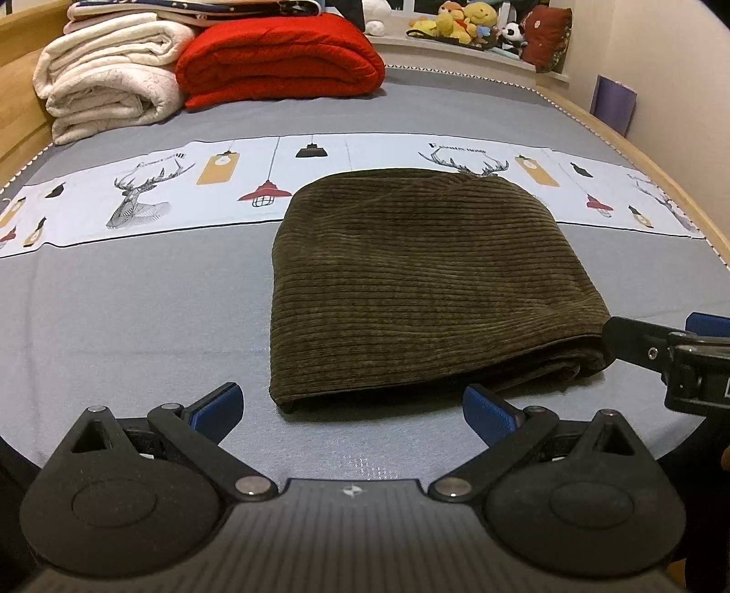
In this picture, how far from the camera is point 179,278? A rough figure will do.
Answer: 35 centimetres from the camera.
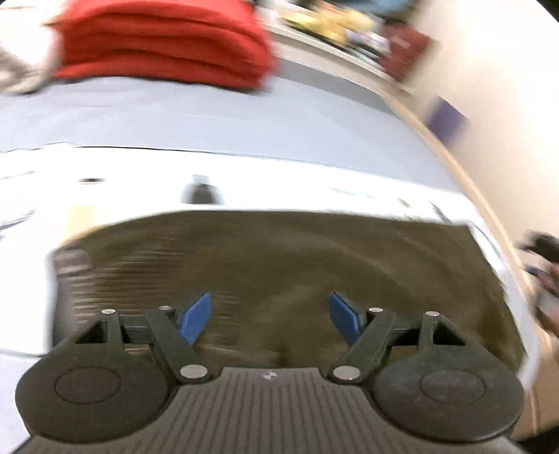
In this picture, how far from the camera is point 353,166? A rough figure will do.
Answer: 57 centimetres from the camera.
